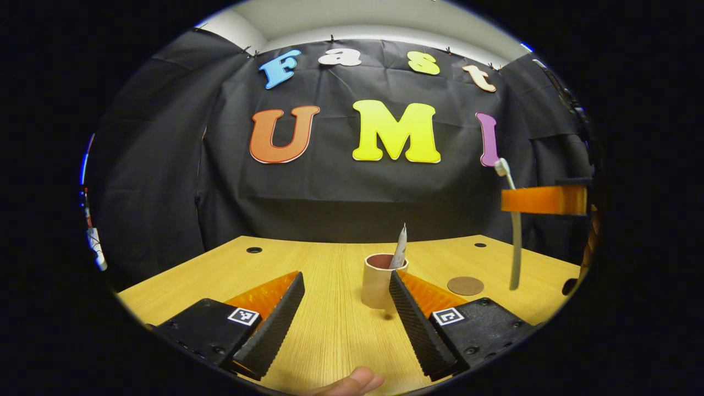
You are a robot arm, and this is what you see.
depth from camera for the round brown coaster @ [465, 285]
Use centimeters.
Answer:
28.0
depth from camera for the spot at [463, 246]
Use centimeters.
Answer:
53.5
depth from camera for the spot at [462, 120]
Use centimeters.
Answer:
59.0
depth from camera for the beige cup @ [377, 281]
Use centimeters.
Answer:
24.2
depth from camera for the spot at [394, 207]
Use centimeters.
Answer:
61.7
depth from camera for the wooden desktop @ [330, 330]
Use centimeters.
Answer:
18.7
